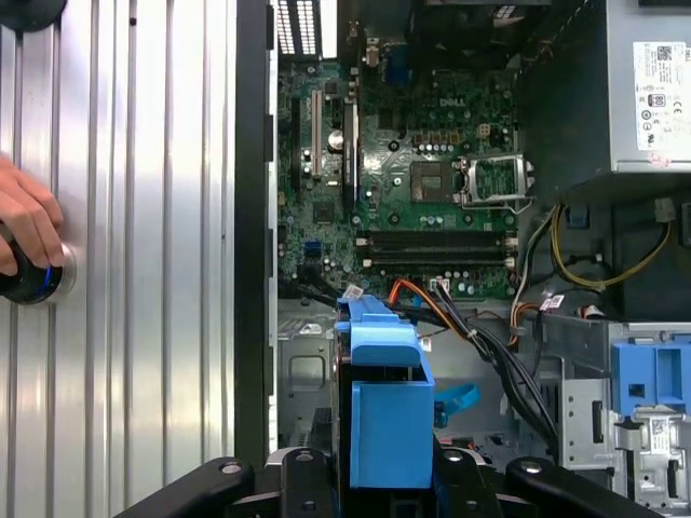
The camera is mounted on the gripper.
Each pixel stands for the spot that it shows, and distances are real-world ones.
- distance from the spot at pixel (667, 394) to the spot at pixel (67, 246): 0.543 m
- viewer distance to the bright blue bracket near (383, 406): 0.107 m
- camera depth of the spot at pixel (67, 246): 0.446 m
- camera range to the spot at pixel (57, 393): 0.439 m
- direct distance the spot at pixel (232, 473)–the bright blue bracket near (383, 406): 0.040 m
- estimated depth of the spot at pixel (232, 473): 0.104 m
- the spot at pixel (639, 440) ↔ the spot at pixel (81, 153) distance: 0.556 m
- depth at the spot at pixel (667, 394): 0.283 m
